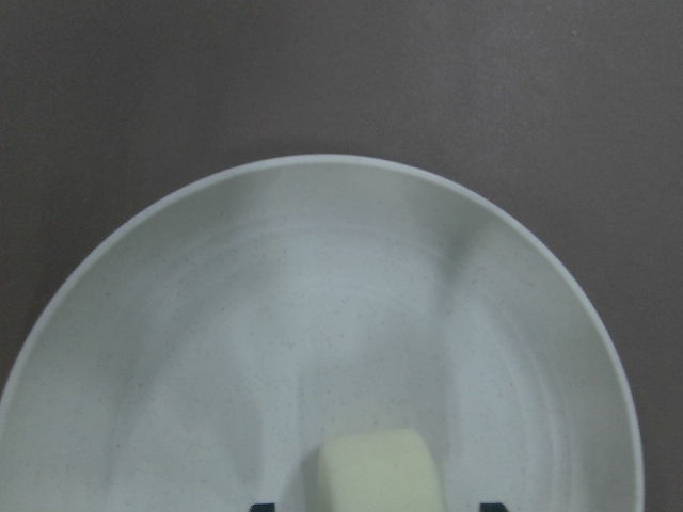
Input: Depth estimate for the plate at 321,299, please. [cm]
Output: ~17.7 centimeters
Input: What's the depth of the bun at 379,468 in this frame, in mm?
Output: ~157 millimeters
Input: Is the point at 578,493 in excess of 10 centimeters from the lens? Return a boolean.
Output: true
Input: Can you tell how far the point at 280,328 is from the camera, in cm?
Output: ~17.5 centimeters
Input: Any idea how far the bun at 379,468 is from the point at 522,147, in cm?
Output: ~13.0 centimeters
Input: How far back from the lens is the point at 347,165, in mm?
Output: ~161 millimeters
